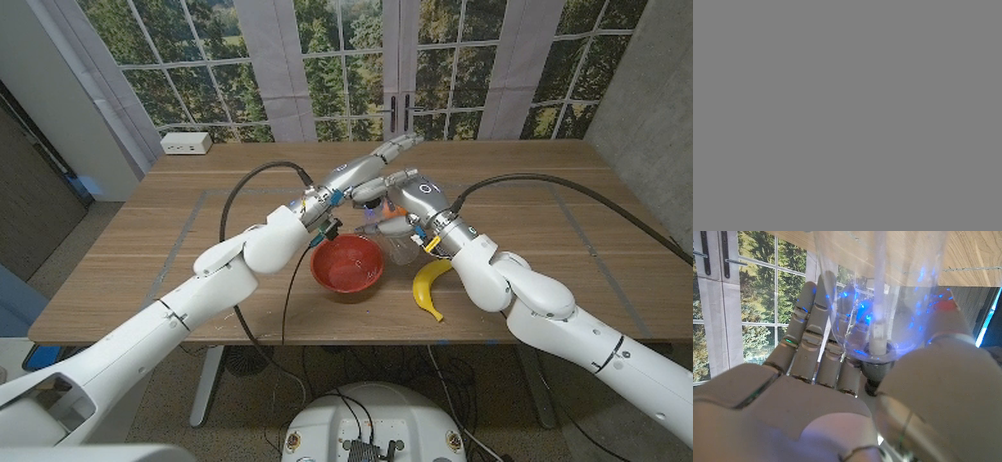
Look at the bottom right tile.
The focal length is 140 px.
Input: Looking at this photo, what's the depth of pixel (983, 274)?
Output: 17.6 inches
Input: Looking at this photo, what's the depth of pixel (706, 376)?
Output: 19.0 inches
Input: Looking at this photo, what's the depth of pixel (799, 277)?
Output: 23.4 inches
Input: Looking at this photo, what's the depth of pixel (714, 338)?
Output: 18.5 inches
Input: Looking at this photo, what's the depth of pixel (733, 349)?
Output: 20.1 inches
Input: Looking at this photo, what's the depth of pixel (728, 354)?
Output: 19.9 inches
